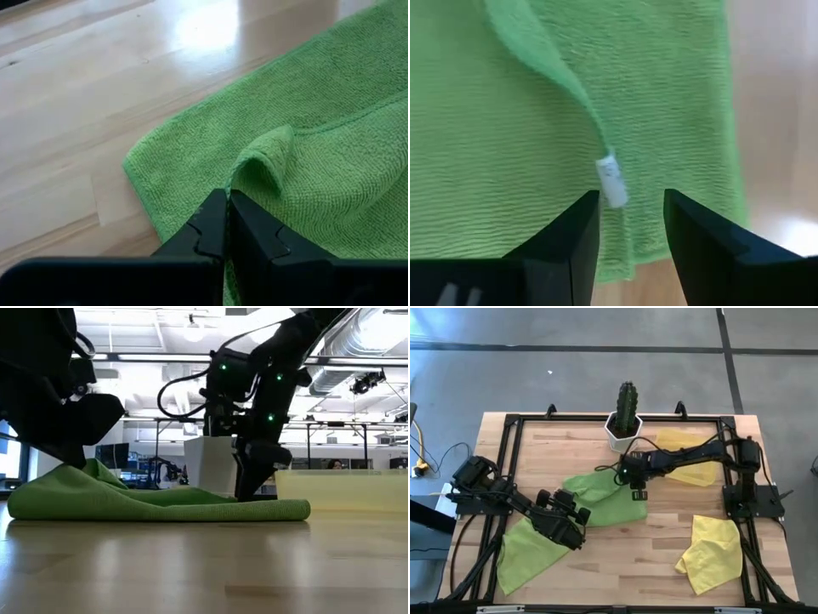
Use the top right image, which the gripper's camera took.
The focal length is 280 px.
(1) What depth would a depth sensor at the camera report for the small white tag located at (610, 180)? Measure in inches. No need to be exact. Reply in plain English.
Solution: Depth: 4 in.
(2) Tell me if the tool tip is pointed at the small white tag located at (610, 180) with no more than 1 in of miss.
Solution: Yes
